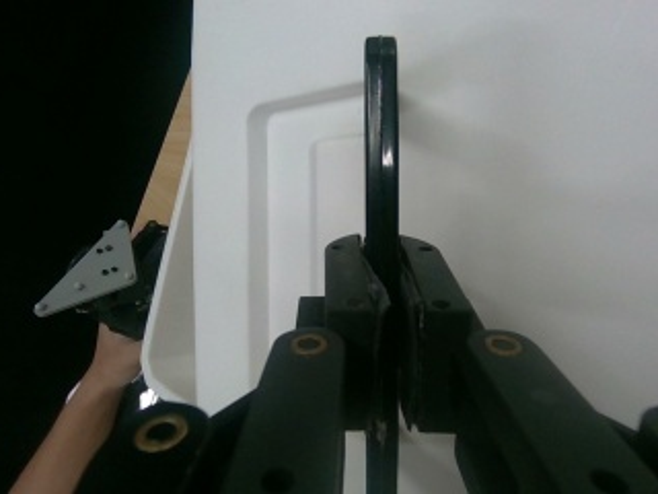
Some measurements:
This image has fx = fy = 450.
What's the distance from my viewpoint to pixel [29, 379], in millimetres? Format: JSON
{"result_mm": 1083}
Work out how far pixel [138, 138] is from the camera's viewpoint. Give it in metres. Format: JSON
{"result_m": 1.027}
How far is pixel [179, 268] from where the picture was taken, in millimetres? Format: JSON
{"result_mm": 315}
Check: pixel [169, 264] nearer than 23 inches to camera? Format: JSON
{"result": true}
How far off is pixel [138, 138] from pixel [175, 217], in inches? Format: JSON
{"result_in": 32.4}
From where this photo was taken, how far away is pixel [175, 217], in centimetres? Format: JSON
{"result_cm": 30.7}
